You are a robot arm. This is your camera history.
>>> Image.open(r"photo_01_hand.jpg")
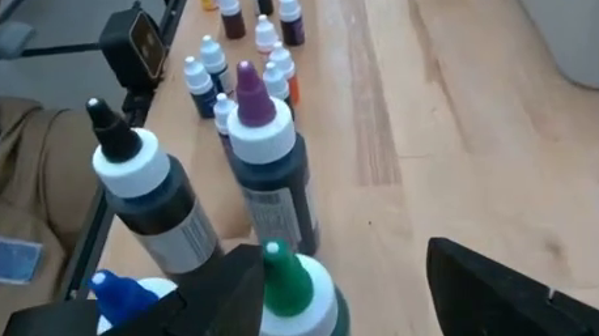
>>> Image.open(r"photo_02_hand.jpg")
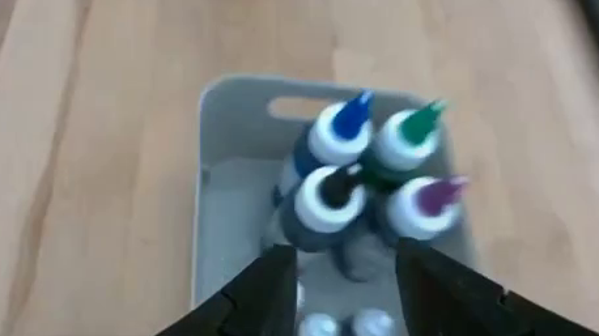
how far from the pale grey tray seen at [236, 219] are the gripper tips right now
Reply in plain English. The pale grey tray seen at [236, 219] is 17.0 centimetres away.
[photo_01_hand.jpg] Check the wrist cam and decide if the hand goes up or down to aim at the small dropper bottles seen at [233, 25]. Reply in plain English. Up, in the image.
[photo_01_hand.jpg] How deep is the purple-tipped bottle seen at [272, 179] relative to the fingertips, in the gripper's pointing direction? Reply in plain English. 7.2 centimetres more.
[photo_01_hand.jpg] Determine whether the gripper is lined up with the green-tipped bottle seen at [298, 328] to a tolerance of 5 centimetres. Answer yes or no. Yes
